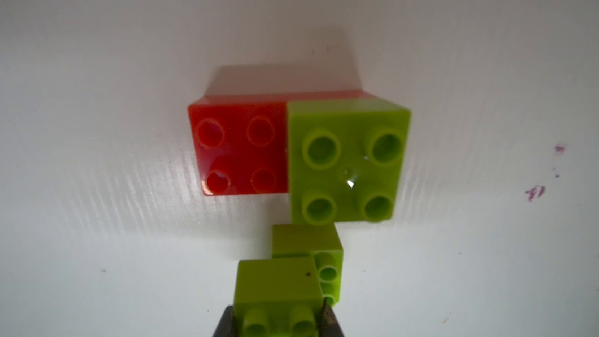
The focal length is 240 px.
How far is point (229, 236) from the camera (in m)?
0.123
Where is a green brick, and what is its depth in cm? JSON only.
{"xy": [276, 283], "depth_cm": 8.9}
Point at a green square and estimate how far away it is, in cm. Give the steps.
Location: (346, 160)
Edges: (288, 162), (402, 160)
Apparent span = √((402 - 288)² + (162 - 160)²) = 114 px
Real span ≈ 3.1 cm
Distance from the camera = focal length · real span / apparent span = 240 · 3.1 / 114 = 6.5 cm
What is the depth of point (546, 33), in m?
0.093
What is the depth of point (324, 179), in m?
0.068
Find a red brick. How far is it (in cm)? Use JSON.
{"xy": [240, 151], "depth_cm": 8.1}
